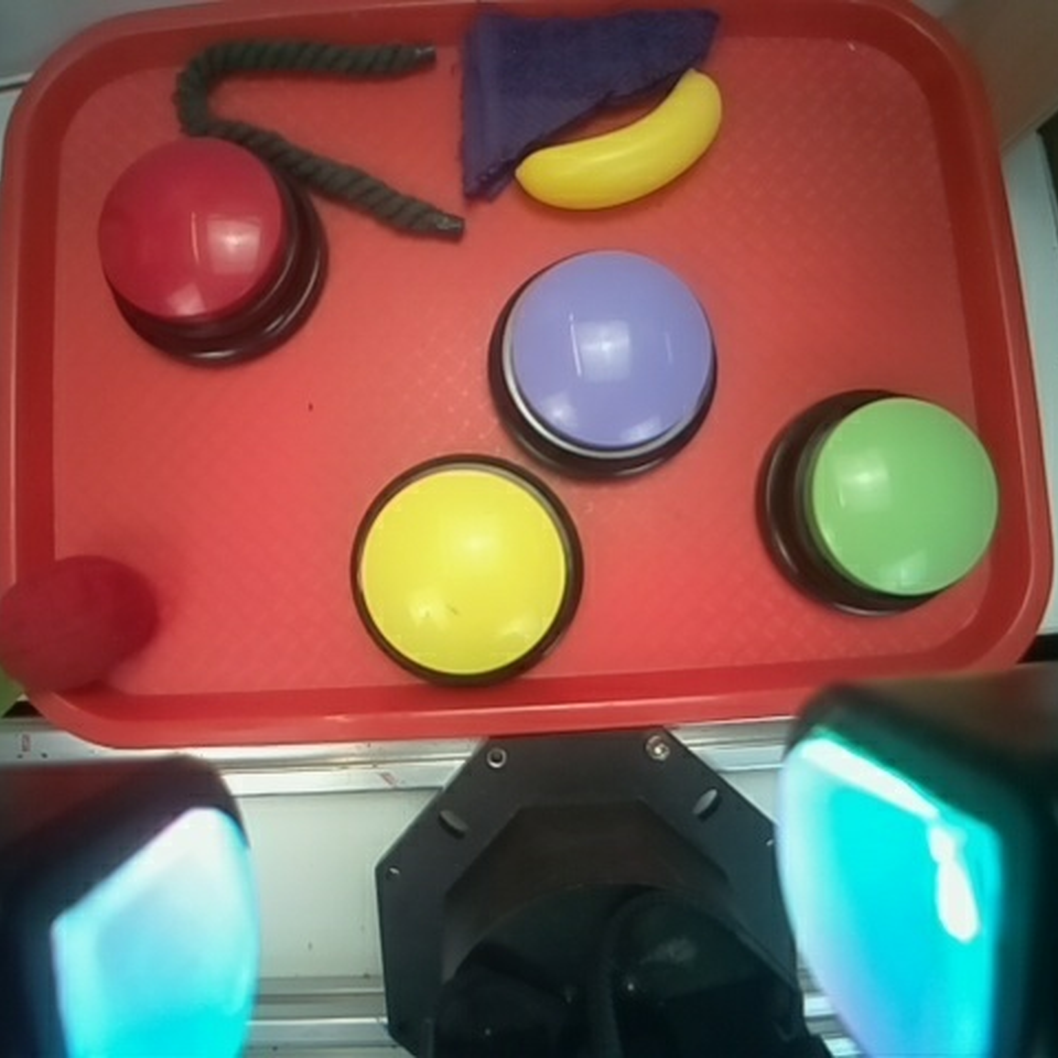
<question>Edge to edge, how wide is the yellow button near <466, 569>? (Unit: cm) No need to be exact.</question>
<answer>8 centimeters</answer>
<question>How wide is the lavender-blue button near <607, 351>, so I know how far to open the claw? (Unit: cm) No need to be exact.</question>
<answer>8 centimeters</answer>
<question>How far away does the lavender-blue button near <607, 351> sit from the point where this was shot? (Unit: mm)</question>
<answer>266 millimeters</answer>
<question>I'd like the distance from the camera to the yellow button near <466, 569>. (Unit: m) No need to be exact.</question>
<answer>0.26 meters</answer>
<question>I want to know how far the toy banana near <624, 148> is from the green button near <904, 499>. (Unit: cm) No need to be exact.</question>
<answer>17 centimeters</answer>
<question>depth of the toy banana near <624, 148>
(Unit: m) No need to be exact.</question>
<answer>0.28 meters</answer>
